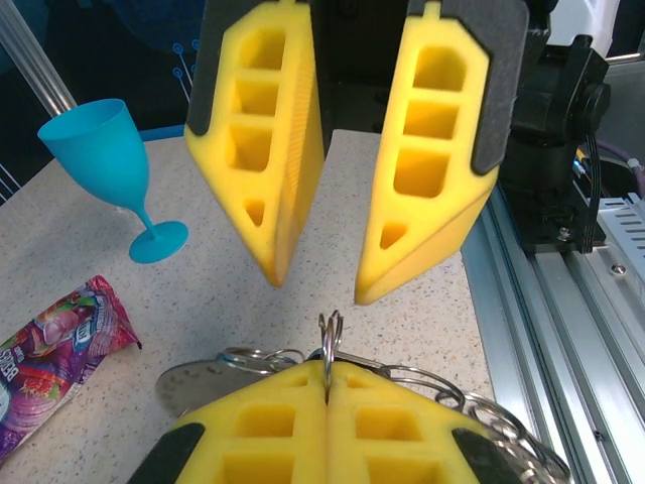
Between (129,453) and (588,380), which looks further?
(129,453)

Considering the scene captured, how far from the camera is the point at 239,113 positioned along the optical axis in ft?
0.292

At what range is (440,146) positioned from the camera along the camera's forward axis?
0.081m

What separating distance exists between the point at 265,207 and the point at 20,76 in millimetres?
855

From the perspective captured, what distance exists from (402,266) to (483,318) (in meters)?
0.272

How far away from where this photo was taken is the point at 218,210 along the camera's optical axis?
51.0cm

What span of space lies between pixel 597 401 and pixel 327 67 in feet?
0.912

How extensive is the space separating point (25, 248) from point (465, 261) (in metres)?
0.566

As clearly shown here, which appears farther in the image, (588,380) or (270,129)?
(588,380)

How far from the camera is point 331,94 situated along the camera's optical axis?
13.3 centimetres

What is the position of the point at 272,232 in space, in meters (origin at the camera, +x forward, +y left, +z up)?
(0.085, 0.011, 0.002)

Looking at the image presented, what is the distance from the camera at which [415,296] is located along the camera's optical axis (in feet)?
1.144

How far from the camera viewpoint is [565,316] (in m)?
0.308

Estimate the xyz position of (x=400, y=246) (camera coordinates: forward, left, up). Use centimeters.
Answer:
(8.1, -1.6, -0.1)

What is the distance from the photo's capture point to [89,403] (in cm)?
33.3

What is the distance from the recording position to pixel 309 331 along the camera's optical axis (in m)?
0.345

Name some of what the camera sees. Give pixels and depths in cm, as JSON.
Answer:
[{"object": "metal rail", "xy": [565, 301], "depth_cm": 31.6}]

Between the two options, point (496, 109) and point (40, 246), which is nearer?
point (496, 109)
